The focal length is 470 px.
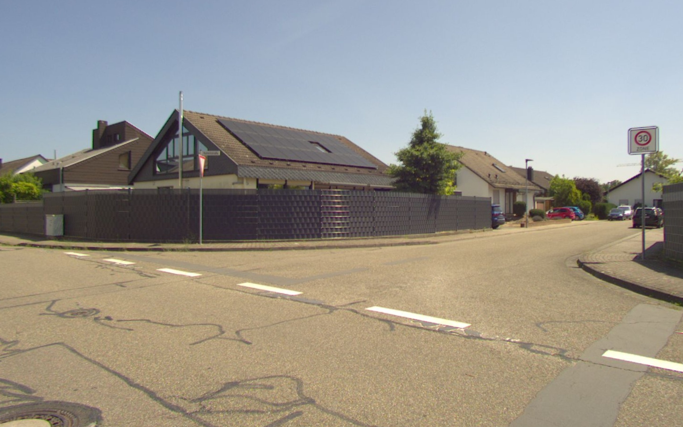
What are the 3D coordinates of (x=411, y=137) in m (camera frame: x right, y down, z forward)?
(3.63, -3.84, 24.05)

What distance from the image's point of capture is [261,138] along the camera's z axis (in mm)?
28233

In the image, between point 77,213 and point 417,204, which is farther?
point 417,204

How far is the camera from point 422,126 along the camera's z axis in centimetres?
2327

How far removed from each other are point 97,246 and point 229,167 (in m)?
8.66

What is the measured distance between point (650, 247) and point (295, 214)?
1260 cm

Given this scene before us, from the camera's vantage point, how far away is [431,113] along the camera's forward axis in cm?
2321

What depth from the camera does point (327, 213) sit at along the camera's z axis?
1789 centimetres

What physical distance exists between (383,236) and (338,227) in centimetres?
230

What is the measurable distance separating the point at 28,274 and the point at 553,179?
198 feet

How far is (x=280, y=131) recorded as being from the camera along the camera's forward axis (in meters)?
31.2

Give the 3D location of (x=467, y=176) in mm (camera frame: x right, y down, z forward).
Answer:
(11256, -3206, 41502)

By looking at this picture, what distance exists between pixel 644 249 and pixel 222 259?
13.8 meters

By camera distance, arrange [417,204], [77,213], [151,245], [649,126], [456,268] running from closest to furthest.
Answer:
[456,268] < [649,126] < [151,245] < [77,213] < [417,204]

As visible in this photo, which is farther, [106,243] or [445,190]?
[445,190]

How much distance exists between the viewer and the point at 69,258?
13245mm

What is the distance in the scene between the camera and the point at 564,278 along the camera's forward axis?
30.6 feet

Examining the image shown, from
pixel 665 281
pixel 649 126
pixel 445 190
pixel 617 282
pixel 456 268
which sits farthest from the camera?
pixel 445 190

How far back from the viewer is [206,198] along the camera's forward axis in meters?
16.9

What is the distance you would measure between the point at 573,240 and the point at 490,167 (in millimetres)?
25904

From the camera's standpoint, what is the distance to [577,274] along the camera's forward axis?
10.0 metres

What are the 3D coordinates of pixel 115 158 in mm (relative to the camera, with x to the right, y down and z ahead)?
(-17396, -4111, 36456)

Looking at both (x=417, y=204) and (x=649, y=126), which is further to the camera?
(x=417, y=204)
